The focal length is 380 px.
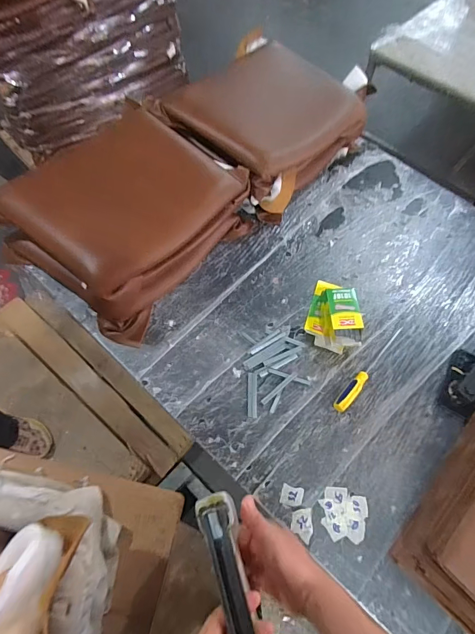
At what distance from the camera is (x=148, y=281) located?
0.894 meters

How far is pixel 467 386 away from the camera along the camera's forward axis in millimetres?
885

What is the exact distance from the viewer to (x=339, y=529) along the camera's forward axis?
2.513 ft

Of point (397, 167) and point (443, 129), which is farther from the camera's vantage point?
point (443, 129)

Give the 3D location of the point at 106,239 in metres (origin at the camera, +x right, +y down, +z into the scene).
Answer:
(-0.302, -0.177, 0.868)

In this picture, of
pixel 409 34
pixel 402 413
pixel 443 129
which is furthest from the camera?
pixel 443 129

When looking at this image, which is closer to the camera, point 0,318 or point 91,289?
point 91,289

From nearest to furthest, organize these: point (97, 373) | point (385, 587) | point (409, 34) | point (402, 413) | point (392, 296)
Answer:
point (385, 587)
point (402, 413)
point (392, 296)
point (97, 373)
point (409, 34)

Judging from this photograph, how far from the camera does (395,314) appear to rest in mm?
979

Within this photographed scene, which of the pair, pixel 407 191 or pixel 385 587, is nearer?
pixel 385 587

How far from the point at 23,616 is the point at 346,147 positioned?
132.4 centimetres

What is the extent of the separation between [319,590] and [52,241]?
0.835 meters

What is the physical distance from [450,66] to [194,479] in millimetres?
2046

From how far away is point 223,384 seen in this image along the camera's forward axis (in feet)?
2.925

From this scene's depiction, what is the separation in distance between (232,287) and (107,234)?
0.336m

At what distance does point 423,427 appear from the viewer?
34.22 inches

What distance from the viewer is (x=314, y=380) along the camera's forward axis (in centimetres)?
89.9

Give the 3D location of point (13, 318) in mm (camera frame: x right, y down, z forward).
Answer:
(-978, 5, 1648)

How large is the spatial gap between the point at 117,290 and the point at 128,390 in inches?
31.57

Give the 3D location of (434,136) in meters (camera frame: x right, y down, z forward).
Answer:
(1.042, -0.952, 1.991)

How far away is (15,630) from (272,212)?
0.977 m

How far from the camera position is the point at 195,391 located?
876 mm

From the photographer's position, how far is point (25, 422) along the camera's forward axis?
1280mm
